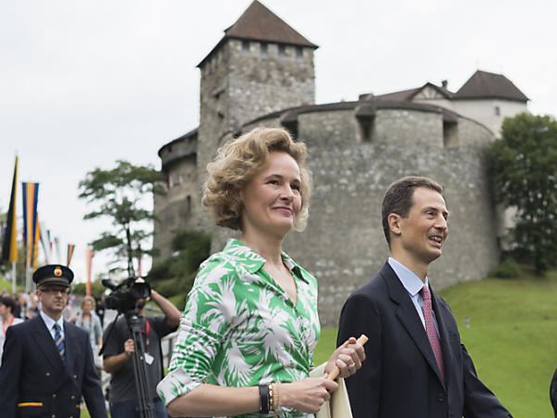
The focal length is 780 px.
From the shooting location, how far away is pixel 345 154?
40405mm

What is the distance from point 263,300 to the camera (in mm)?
2439

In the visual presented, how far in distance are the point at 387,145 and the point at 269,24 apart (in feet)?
47.1

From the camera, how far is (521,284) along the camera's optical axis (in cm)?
4089

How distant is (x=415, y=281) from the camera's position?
3.51 meters

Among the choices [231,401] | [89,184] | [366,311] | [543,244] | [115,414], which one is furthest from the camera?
[89,184]

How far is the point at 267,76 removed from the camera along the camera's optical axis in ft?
160

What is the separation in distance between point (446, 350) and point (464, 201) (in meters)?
40.2

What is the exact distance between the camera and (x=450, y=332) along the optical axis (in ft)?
11.5

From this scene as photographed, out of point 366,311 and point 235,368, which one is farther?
point 366,311

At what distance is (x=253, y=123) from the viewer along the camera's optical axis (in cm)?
4251

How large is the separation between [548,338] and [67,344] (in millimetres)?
24937

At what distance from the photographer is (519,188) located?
43335 millimetres

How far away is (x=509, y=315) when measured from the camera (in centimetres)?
3357

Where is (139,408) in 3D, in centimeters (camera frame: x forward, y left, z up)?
(625, 110, -158)

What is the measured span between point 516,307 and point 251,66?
901 inches

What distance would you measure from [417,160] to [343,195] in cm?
449

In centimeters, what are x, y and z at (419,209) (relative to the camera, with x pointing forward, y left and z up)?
(356, -65, 0)

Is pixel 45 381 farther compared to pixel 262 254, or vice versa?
pixel 45 381

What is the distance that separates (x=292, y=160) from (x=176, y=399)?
35.8 inches

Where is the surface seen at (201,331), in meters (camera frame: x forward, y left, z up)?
(2.38, 0.23, -0.37)

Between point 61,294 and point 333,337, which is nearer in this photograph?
point 61,294

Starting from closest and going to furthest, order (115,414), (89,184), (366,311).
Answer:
(366,311)
(115,414)
(89,184)
